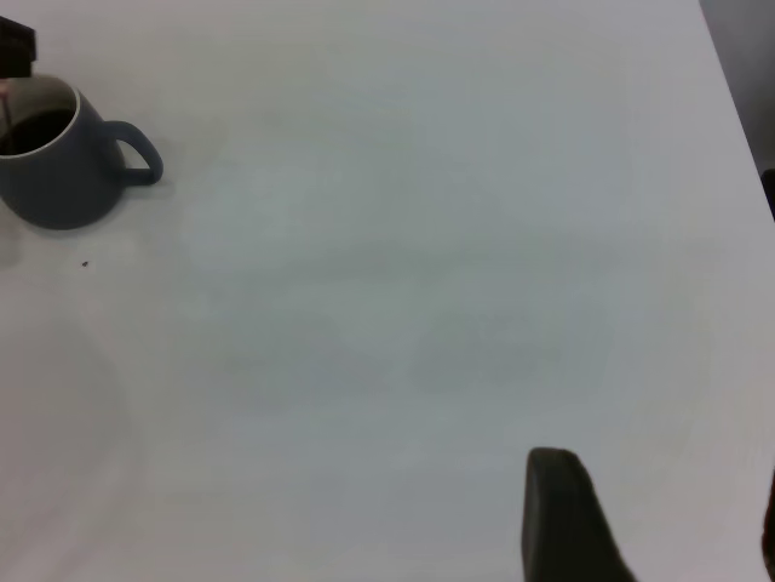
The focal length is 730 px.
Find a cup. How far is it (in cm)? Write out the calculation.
Pixel: (55, 169)
Edge pixels: (26, 219), (96, 111)
Size in pixels = sqrt((96 - 26)**2 + (219 - 111)**2) = 129 px
Actual size ~ 10.2 cm
Distance = focal length * actual size / size in pixels = 730 * 10.2 / 129 = 57.7 cm
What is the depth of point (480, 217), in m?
0.572
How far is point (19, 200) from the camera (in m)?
0.553
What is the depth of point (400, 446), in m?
0.482
